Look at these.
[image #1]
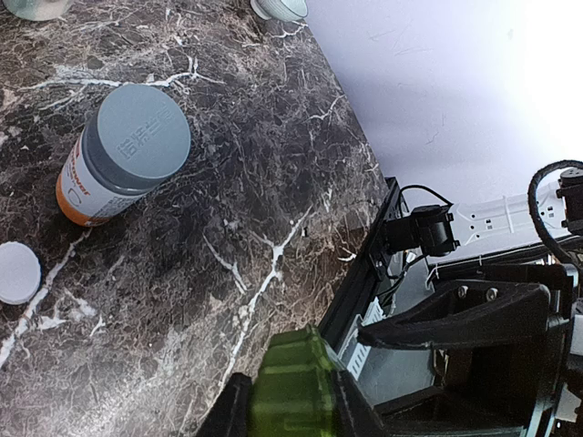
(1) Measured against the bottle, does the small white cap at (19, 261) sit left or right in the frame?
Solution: left
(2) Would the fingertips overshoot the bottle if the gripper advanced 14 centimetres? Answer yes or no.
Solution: yes
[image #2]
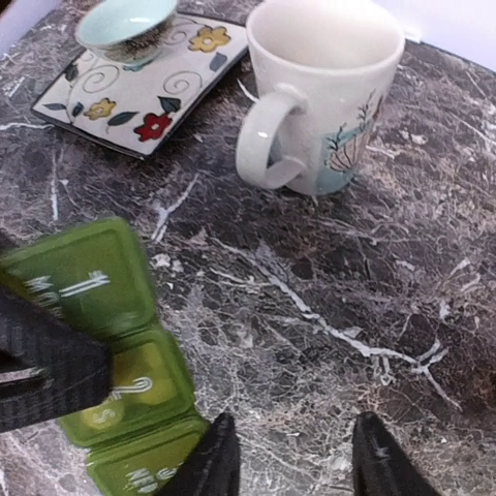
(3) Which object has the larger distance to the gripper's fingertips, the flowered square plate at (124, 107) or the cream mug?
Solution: the flowered square plate
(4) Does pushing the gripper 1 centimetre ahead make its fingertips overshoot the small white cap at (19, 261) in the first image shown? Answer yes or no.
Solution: no
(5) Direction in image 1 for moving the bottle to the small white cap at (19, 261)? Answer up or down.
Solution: down
